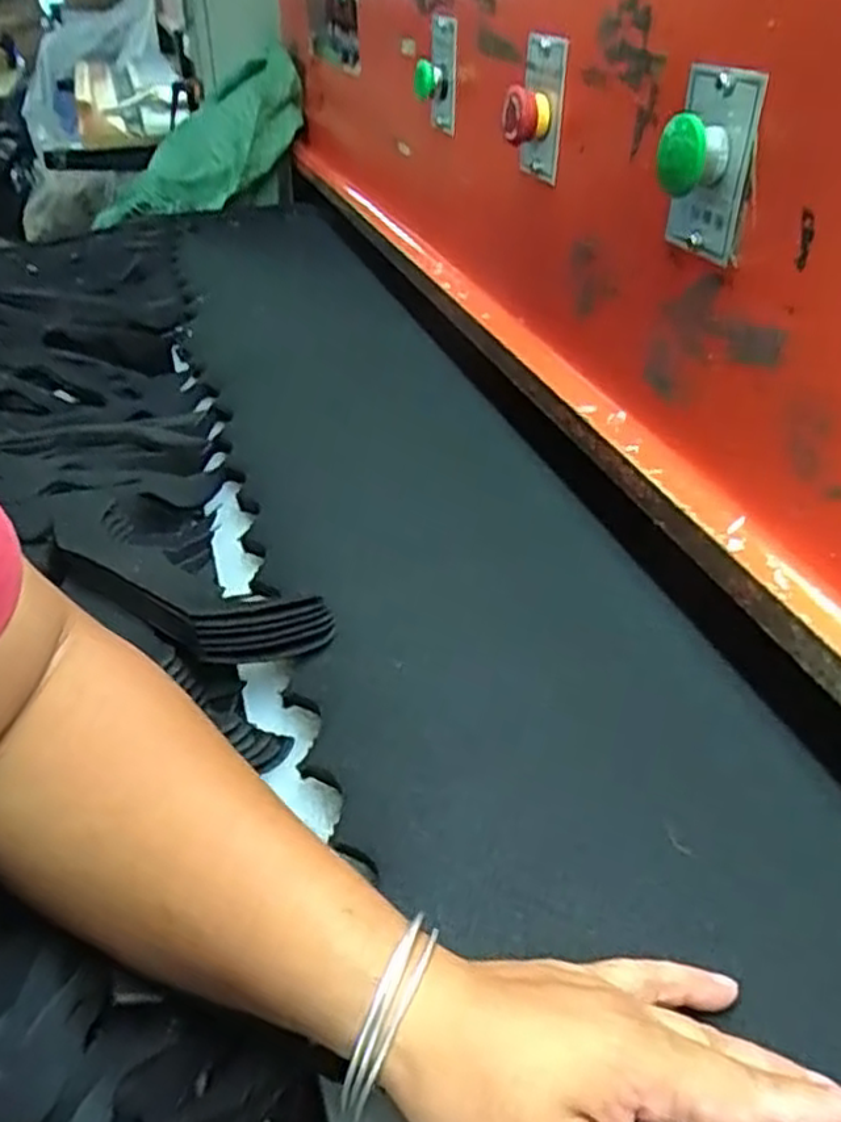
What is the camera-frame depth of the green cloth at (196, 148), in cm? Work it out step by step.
Edges: (95, 230), (289, 52)
Actual span parallel to the image plane ≈ 37.1 cm
Span in pixels = √((289 − 95)² + (230 − 52)²) = 263 px
Focal length ≈ 860 px
Depth = focal length × actual span ÷ span in pixels = 860 × 37.1 ÷ 263 = 121.3 cm
